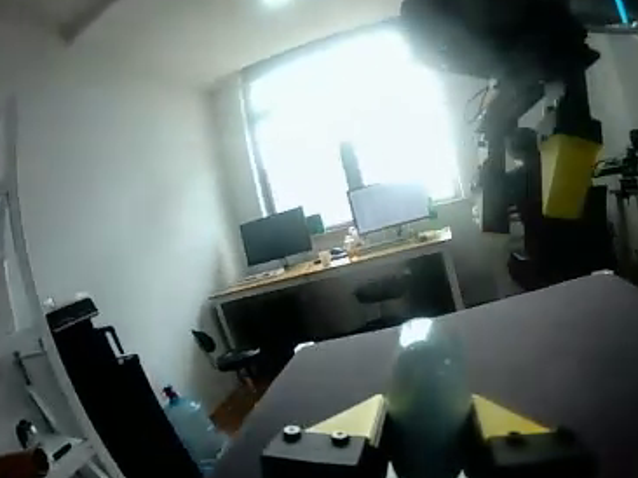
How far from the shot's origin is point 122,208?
199.0cm

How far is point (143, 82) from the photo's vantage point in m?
2.26

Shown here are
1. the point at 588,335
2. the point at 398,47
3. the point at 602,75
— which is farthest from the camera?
the point at 398,47

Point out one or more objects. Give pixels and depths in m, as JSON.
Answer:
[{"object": "case", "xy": [427, 419], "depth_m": 0.080}]

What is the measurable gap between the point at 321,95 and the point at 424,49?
110.58 inches

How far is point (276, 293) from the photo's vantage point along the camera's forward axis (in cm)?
281.2

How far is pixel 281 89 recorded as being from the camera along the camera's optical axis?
2.90 meters

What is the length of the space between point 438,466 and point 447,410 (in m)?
0.02

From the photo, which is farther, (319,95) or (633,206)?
(319,95)

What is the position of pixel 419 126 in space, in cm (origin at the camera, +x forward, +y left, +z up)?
(262.3, -72.4, 86.3)

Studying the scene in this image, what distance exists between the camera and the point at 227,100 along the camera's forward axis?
9.902ft

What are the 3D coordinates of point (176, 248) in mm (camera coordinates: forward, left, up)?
(2371, 979, -51)

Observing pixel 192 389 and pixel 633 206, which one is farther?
pixel 192 389

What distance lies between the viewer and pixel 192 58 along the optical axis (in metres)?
2.47

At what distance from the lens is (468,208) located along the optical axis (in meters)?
2.39

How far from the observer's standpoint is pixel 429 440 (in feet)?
0.26

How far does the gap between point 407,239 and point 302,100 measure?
1450mm

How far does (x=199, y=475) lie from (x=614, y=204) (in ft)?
9.40
